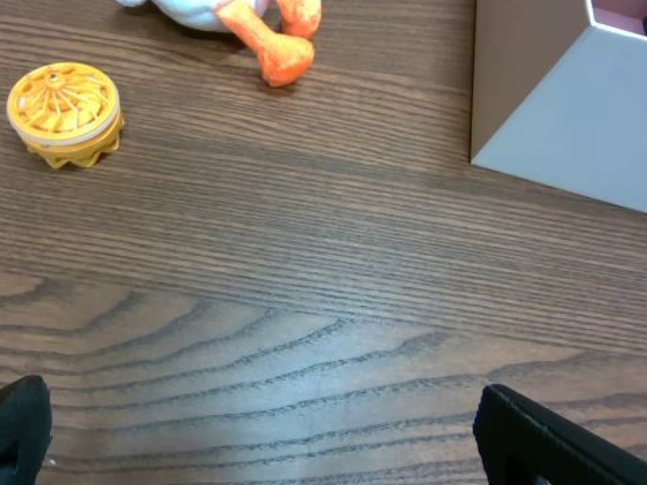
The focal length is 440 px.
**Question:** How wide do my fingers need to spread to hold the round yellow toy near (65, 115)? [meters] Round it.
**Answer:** 0.05 meters.

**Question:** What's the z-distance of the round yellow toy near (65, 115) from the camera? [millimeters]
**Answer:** 202 millimeters.

